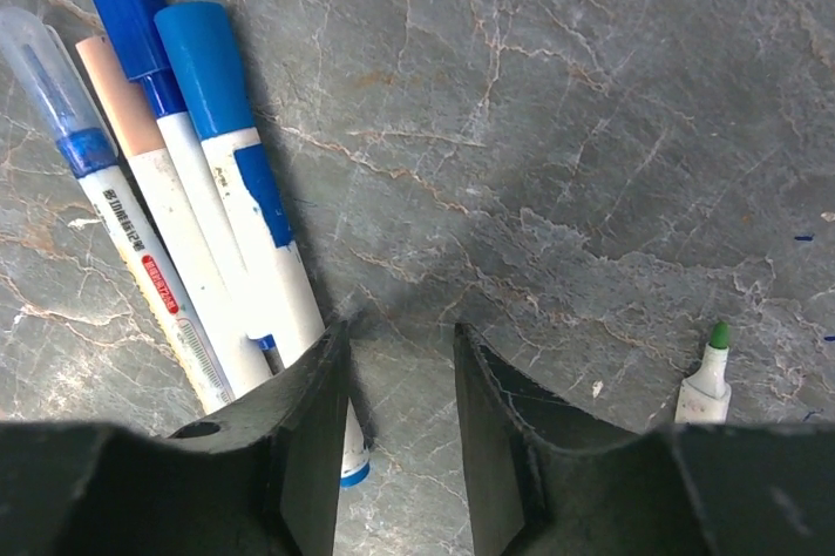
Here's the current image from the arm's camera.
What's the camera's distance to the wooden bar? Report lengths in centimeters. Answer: I can't find the wooden bar in this picture.
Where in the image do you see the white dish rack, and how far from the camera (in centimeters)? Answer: I can't answer that: there isn't a white dish rack in the photo.
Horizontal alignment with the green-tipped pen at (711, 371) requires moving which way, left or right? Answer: Right.
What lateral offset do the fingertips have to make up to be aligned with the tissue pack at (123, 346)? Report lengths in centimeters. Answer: I can't spot any tissue pack.
